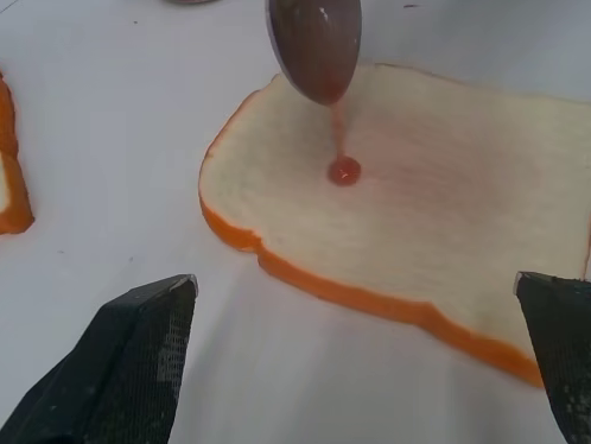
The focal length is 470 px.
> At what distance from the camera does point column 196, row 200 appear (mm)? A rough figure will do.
179
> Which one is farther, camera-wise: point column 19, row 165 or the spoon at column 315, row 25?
point column 19, row 165
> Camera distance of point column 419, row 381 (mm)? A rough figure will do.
128
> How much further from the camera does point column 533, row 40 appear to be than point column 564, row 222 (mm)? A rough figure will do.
68
